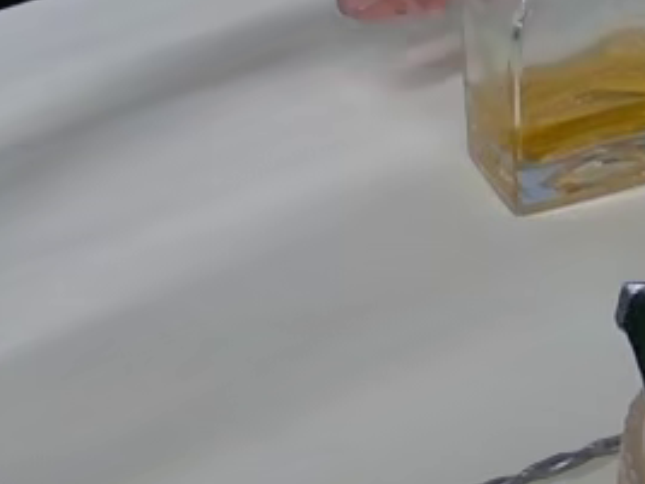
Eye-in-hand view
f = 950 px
**Which is nearer in depth, point <119, 157> or point <335, 239>?
A) point <335, 239>
B) point <119, 157>**
A

**What is the Euclidean distance between point <249, 205> and point <605, 116>?
A) 28.4 centimeters
B) 14.7 centimeters
C) 55.0 centimeters**
B

**Can you tell how far point <367, 326> is from the camera?
A) 34.5 centimeters
B) 75.0 centimeters
C) 15.9 centimeters
D) 163.0 centimeters**
A

**What's the distance from my viewpoint to point <249, 205>?
A) 161.9 centimeters
B) 20.6 centimeters
C) 81.5 centimeters
D) 41.0 centimeters**
D

**For this image, is point <559, 61> less than 16 centimeters away from the camera?
A) No
B) Yes**
A

**From the viewpoint of this shot, is point <605, 116> under 50 centimeters away?
A) Yes
B) No**
A

**camera to point <109, 90> distance pls
A) 50.8 centimeters
B) 36.0 centimeters**
A

**how far between point <559, 61> and point <367, 326>
A) 17.7 centimeters
B) 12.3 centimeters**
B

